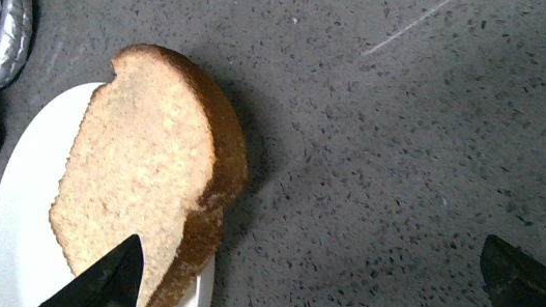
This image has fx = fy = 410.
<question>For a grab at the centre of this view, which way should the robot correct to get the plate near (26, 262), right or left?</question>
<answer>Left.</answer>
<question>Would the NumPy slice img[:, img.shape[1] // 2:] include the bread near (155, 171)?</question>
<answer>No.</answer>
<question>If one arm comes in from the left edge of the photo and another from the right, which arm is farther from the plate near (26, 262), left or right?</question>
<answer>Right.</answer>
